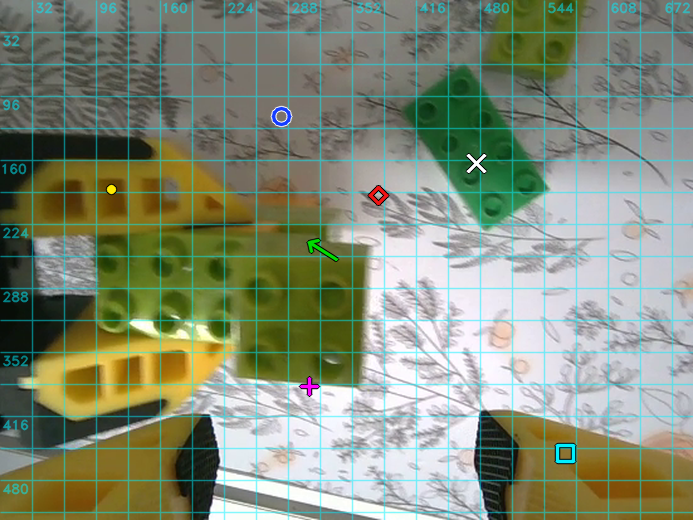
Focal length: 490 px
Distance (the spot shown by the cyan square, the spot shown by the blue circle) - 19.4 cm
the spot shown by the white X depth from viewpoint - 20.4 cm
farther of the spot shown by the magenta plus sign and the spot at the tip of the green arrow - The spot shown by the magenta plus sign
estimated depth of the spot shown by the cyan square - 7.3 cm
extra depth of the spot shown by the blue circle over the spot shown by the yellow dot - 9.6 cm
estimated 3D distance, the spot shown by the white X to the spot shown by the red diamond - 4.9 cm
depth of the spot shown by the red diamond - 23.1 cm
